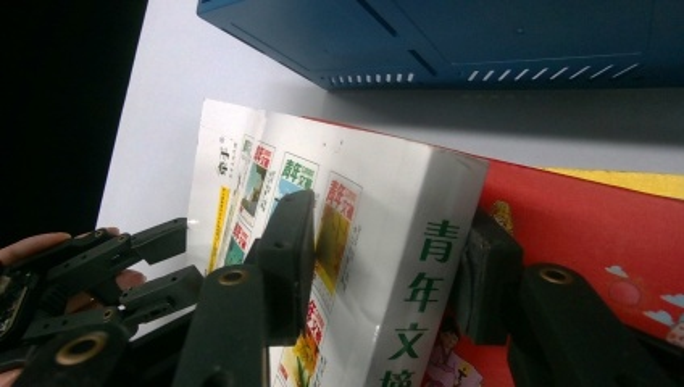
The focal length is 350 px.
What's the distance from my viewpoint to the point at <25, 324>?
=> 184 mm
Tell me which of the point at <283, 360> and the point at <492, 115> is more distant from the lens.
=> The point at <492, 115>
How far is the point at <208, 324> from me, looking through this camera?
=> 56 mm
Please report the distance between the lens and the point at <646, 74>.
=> 113 mm
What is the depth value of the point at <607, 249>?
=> 83 mm
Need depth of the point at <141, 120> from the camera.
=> 406 mm
